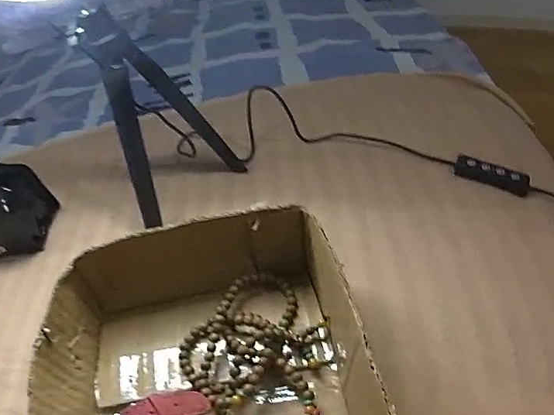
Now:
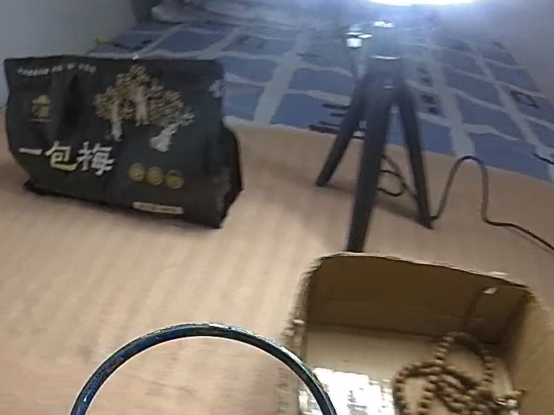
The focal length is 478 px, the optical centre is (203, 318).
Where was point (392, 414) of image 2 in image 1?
[180, 383]
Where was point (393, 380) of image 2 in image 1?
[180, 348]
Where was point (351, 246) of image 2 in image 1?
[148, 225]
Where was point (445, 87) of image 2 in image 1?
[282, 16]
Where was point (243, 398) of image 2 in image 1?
hidden
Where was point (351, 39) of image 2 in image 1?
[70, 39]
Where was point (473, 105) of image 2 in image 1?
[312, 23]
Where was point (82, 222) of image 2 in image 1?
out of view
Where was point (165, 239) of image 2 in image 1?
out of view
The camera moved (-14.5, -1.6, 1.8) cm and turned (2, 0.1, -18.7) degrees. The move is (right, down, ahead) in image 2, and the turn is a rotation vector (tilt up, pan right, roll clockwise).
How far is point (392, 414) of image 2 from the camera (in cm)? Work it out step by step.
Match in image 1: (180, 383)
Lens distortion: too large to triangulate
Depth ≈ 27.7 cm
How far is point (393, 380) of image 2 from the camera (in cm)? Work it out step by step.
Match in image 1: (180, 348)
Lens distortion: too large to triangulate
Depth ≈ 28.9 cm
